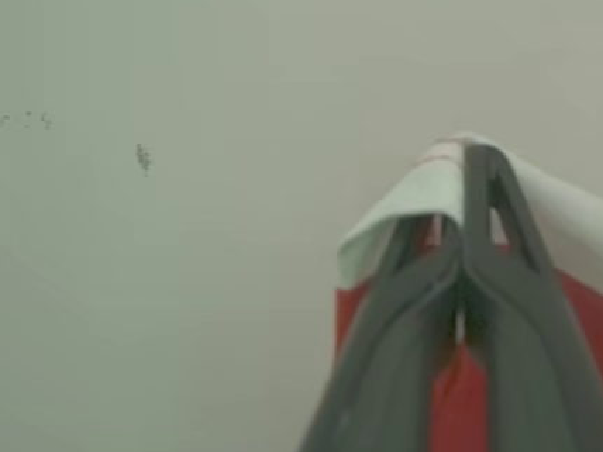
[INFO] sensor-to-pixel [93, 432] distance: 28.4 centimetres
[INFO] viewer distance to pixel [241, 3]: 25.4 centimetres
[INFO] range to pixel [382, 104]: 28.0 centimetres
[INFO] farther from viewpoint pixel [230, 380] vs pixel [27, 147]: pixel [230, 380]
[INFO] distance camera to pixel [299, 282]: 29.1 centimetres
